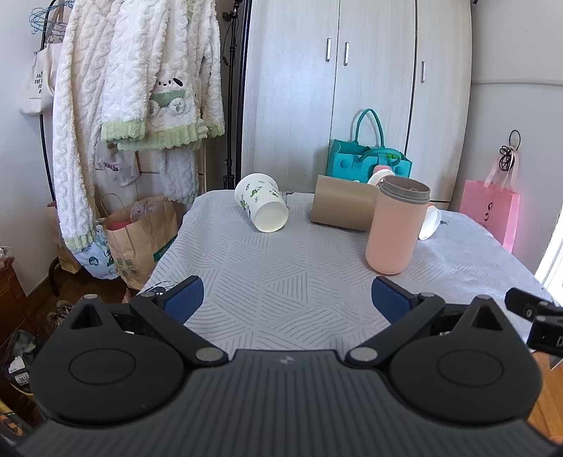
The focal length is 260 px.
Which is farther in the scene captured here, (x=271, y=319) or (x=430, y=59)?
(x=430, y=59)

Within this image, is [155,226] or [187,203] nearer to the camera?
[155,226]

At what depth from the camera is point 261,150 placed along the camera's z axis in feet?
3.33

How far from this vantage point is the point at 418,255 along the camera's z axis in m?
0.36

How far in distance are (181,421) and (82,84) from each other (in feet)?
3.01

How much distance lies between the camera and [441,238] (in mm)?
414

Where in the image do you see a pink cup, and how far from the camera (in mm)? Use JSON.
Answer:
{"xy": [396, 229], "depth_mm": 278}

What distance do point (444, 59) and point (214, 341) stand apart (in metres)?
1.33

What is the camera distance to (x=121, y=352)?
0.173 ft

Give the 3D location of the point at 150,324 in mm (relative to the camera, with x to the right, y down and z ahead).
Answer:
(-42, 34, 70)

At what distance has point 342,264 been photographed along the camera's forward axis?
32.5cm

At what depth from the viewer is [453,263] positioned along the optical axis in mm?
338

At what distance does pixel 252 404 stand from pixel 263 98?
3.328 ft

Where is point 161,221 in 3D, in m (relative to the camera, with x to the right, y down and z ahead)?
(-0.498, 0.021, 0.982)

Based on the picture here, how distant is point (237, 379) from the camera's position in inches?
1.99

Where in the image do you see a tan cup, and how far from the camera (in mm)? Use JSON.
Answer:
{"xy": [343, 207], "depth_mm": 391}

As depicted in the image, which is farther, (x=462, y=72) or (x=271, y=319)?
(x=462, y=72)

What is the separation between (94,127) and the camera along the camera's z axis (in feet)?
2.09

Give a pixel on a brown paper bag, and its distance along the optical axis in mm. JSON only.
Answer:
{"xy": [141, 236], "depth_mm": 887}

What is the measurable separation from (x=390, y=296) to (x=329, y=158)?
876 millimetres
